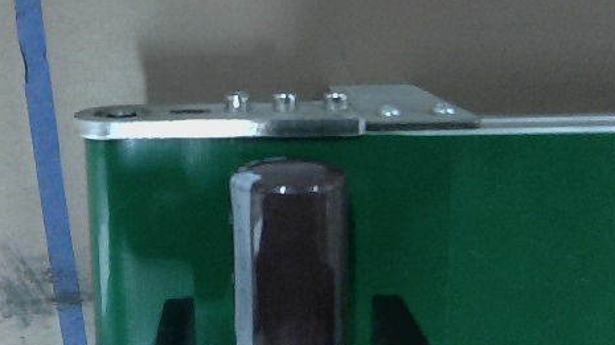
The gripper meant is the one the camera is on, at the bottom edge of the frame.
Question: Which direction along the image's vertical axis must the gripper shift to point at the capacitor located at (290, 202)? Answer in a sentence.
Answer: To aim directly at the capacitor located at (290, 202), the end effector must shift, in its own camera frame, up.

